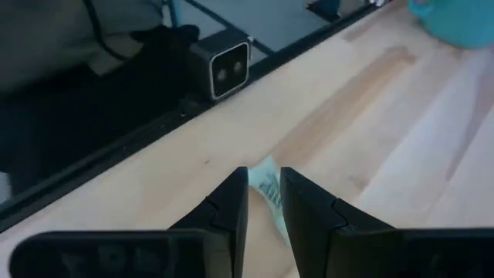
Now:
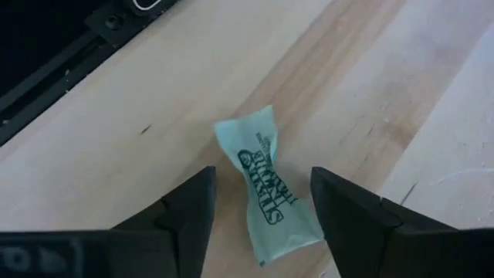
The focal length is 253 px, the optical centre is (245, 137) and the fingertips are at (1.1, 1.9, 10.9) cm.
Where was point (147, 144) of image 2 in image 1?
[207, 169]
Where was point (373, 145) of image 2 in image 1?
[342, 187]
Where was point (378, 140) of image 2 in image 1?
[345, 184]
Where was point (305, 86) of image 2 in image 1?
[303, 147]
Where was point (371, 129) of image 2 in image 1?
[341, 177]
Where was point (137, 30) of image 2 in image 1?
[207, 108]
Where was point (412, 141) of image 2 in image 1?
[366, 187]
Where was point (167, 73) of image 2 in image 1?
[222, 132]
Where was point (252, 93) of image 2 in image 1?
[271, 148]
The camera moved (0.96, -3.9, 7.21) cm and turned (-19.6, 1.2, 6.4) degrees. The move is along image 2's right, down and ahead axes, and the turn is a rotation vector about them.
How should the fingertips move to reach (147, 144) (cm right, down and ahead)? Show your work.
Match in image 1: (207, 169)
Lens distortion: small
Without the rotation = (207, 169) rotated by (19.6, -1.2, -6.4) degrees = (200, 86)
Disparity in y = 86 - 144 = -58 px
Pixels from centre = 86 - 137 = -51 px
Depth = (focal length * move down - pixels from centre * move ahead) / disparity = (253 * (-3.9) - (-51) * 7.21) / (-58) = (-986.7 - (-367.71)) / (-58) = -618.99 / (-58) = 10.7 cm
Right of the camera = (x - centre x) * depth / focal length = (147 - 245) * 10.7 / 253 = -4.1 cm
Down from the camera = (y - centre y) * depth / focal length = (144 - 137) * 10.7 / 253 = 0.3 cm
Offset = (right, down, depth) - fingertips = (-4.1, 0.3, 10.7) - (1.1, 1.9, 10.9) = (-5.2, -1.6, -0.2) cm
If I closed now, would that point be between the fingertips? no
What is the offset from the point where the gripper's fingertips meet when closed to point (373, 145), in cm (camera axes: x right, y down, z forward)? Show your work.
Match in image 1: (342, 187)
Lens distortion: small
Without the rotation = (342, 187) rotated by (19.6, -1.2, -6.4) degrees = (336, 89)
Disparity in y = 89 - 145 = -56 px
Pixels from centre = 89 - 137 = -48 px
Depth = (focal length * move down - pixels from centre * move ahead) / disparity = (253 * (-3.9) - (-48) * 7.21) / (-56) = (-986.7 - (-346.08)) / (-56) = -640.62 / (-56) = 11.4 cm
Right of the camera = (x - centre x) * depth / focal length = (373 - 245) * 11.4 / 253 = 5.8 cm
Down from the camera = (y - centre y) * depth / focal length = (145 - 137) * 11.4 / 253 = 0.4 cm
Offset = (right, down, depth) - fingertips = (5.8, 0.4, 11.4) - (1.1, 1.9, 10.9) = (4.7, -1.5, 0.5) cm
If I closed now, would that point be between the fingertips? maybe
